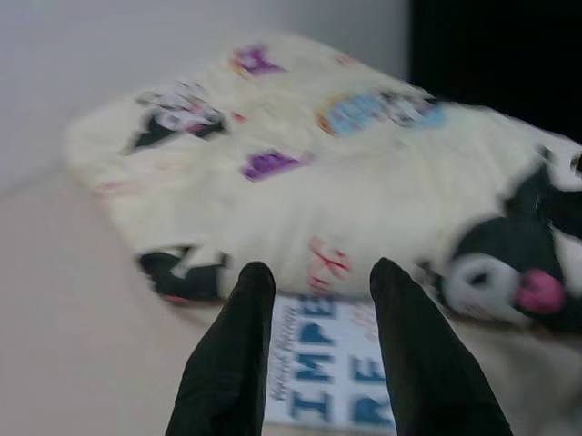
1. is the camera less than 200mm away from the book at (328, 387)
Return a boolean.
False
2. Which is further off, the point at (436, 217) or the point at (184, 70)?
point at (184, 70)
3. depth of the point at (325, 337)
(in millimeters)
391
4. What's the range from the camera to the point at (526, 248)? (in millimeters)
319
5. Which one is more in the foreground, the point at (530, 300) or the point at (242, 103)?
point at (530, 300)
